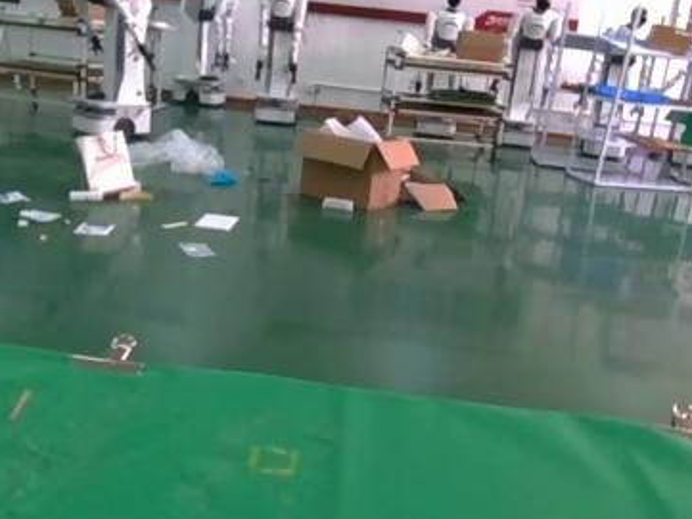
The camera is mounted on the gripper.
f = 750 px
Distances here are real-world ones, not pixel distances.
What is the direct line distance between pixel [401, 23] and pixel [602, 90]?
=> 204cm
Relative to the camera, is pixel [602, 90] nearer than pixel [204, 75]? Yes or no?
=> Yes
Depth to pixel [365, 138], please.
=> 411cm
Pixel [508, 89] or pixel [470, 316]: which one is nearer the camera?
=> Pixel [470, 316]
distance from camera to pixel [276, 173]?
=> 511cm
what is distance of pixel [401, 23] to the camera
=> 699cm
How far is it from pixel [204, 75] over to pixel [470, 316]?
=> 491cm
